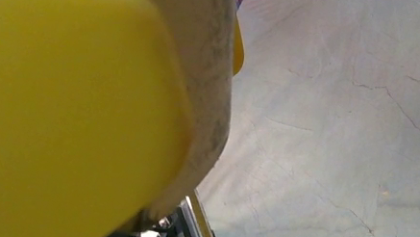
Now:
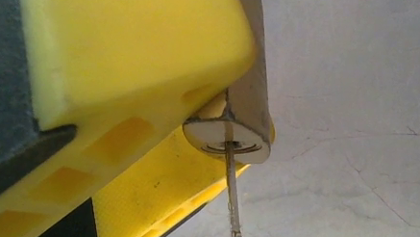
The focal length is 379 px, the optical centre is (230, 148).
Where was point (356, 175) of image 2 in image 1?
out of view
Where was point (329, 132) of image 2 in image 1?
out of view
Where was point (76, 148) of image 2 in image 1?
moved
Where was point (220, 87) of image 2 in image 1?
moved
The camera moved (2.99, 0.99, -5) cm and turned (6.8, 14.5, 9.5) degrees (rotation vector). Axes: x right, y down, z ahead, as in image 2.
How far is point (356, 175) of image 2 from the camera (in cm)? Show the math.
Same point in image 1: out of view, so can't triangulate
Depth by eye ~ 23.4 cm
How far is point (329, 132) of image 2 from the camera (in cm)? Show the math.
Same point in image 1: out of view, so can't triangulate
Depth by eye ~ 25.8 cm
